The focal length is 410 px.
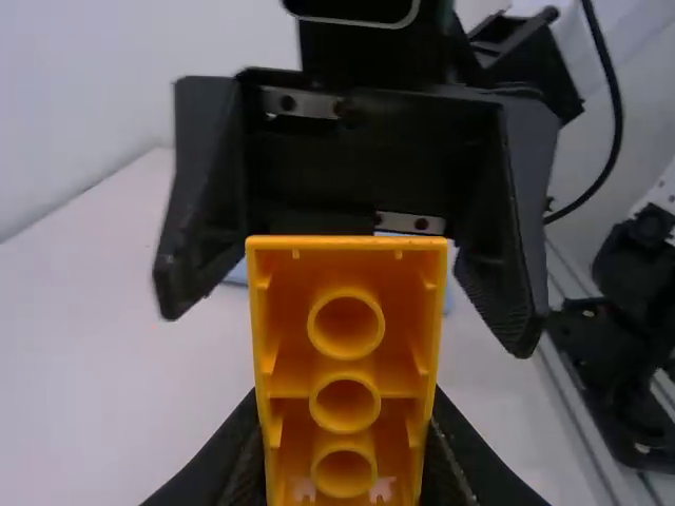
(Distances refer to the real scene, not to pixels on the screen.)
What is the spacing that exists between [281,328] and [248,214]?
0.282ft

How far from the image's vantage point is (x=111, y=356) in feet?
1.289

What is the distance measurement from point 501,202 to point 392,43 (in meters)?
0.068

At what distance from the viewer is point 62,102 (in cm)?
60.6

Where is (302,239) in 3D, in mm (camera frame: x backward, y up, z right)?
(-71, 3, -8)

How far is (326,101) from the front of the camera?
0.469ft

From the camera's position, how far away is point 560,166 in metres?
0.771

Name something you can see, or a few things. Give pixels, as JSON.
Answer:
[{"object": "thin black cable", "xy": [618, 118]}]

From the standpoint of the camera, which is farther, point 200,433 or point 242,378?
point 242,378

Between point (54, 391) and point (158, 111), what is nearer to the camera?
point (54, 391)

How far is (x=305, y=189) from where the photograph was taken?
0.162 m

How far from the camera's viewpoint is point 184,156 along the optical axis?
4.38 inches

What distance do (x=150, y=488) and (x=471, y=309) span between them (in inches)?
16.45

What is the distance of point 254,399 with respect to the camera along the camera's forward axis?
0.267ft

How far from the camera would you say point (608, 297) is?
36.8cm

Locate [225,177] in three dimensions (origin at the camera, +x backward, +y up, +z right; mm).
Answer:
(-122, 24, -36)

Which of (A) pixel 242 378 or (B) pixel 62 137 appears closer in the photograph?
(A) pixel 242 378

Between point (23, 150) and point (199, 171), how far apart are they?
0.612m
